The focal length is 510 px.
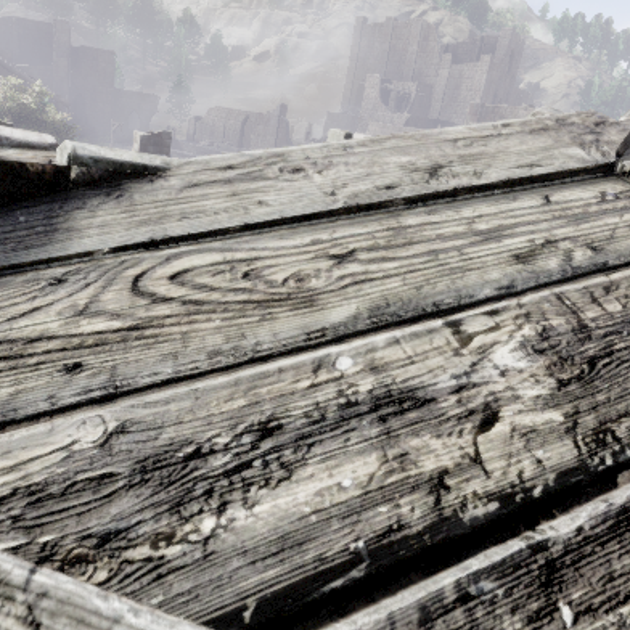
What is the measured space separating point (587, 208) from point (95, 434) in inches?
80.2

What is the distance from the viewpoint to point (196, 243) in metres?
1.70

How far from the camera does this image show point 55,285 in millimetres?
1471

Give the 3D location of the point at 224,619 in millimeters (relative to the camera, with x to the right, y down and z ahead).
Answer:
(-147, 485, 866)

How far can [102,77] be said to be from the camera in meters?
63.4

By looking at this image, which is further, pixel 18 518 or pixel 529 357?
pixel 529 357

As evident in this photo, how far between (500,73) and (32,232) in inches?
2905

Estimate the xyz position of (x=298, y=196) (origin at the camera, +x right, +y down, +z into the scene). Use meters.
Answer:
(-0.07, -0.46, 1.94)

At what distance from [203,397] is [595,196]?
1.94m

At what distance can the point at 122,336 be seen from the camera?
1334 mm

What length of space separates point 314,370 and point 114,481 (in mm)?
513

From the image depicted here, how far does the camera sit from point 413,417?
3.99 feet

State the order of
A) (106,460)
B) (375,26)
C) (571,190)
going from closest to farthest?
1. (106,460)
2. (571,190)
3. (375,26)

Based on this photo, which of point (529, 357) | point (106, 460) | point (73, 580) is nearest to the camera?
point (73, 580)

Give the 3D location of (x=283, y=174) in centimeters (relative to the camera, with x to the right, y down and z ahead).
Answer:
(-13, -58, 207)

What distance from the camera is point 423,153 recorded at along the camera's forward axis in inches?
91.9

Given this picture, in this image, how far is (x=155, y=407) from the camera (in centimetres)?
117

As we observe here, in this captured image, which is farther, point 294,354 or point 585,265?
point 585,265

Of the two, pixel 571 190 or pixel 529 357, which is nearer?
pixel 529 357

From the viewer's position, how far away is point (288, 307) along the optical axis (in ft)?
4.86

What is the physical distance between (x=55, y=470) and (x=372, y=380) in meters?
0.72

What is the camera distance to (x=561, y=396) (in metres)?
1.31

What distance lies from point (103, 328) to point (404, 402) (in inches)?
31.3
